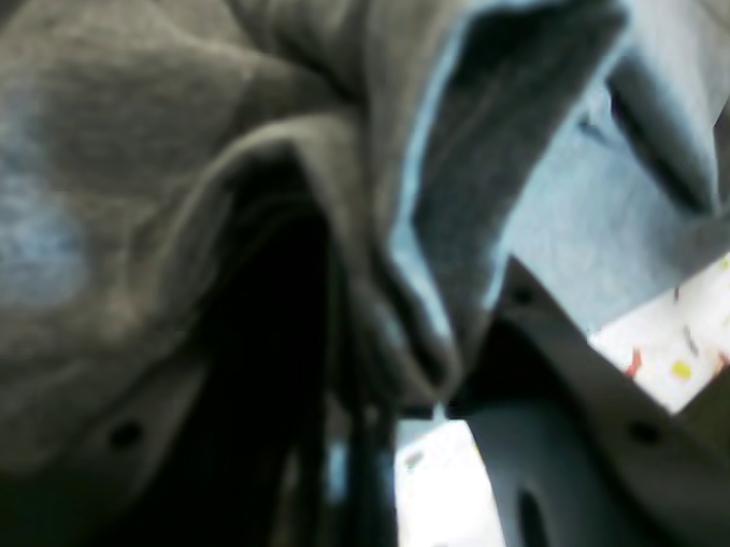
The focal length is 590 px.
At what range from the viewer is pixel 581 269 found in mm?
252

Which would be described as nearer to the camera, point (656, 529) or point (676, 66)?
point (656, 529)

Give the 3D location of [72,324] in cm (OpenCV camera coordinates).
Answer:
(-5.1, 0.9, 10.5)

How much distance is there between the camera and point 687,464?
0.060 m

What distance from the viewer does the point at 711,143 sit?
24.7 centimetres

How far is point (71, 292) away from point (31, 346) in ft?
0.037

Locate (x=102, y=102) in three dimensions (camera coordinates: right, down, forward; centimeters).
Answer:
(-4.6, -3.0, 10.3)

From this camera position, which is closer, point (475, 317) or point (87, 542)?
point (87, 542)

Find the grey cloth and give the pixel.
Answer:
(358,173)

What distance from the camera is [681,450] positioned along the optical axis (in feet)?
0.203

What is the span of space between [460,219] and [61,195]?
0.229 ft

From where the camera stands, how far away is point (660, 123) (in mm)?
236

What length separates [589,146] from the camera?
24.5cm

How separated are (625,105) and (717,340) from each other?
157 millimetres

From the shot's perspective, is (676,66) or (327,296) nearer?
(327,296)

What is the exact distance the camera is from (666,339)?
0.292 m

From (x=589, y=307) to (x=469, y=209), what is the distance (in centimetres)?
18.7

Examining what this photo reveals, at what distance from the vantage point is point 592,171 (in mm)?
251
